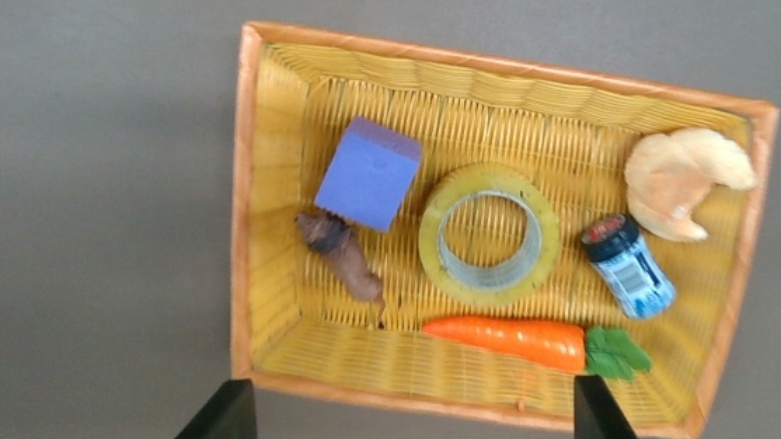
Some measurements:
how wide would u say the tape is Roughly 109 mm.
